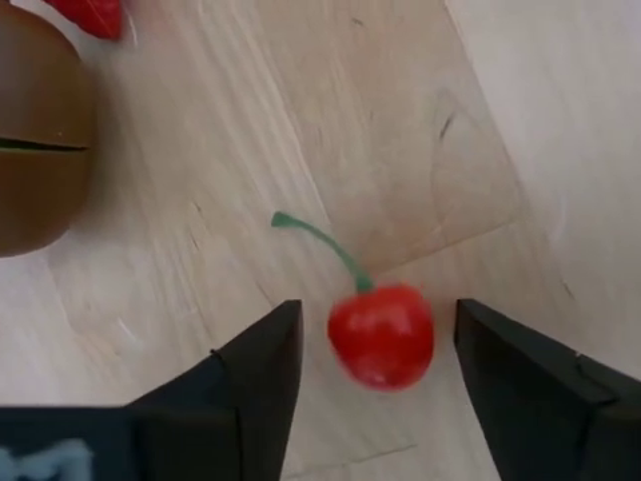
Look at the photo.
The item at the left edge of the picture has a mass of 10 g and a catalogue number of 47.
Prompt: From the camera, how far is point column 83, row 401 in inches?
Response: About 5.5 inches from the camera.

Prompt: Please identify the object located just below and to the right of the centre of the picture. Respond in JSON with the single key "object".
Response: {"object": "red cherry with a green stem"}

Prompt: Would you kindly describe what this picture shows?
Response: The picture shows a red cherry with a green stem lying on a light wooden surface between two black gripper jaws, with a rounded brown object and part of a red object at the upper left.

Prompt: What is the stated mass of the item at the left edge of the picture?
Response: The stated mass of the item is 10 g.

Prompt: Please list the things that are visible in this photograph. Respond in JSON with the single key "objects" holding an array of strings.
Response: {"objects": ["red cherry with a green stem", "rounded brown object with a dark slit", "partly visible red object", "black gripper jaws", "light wooden surface"]}

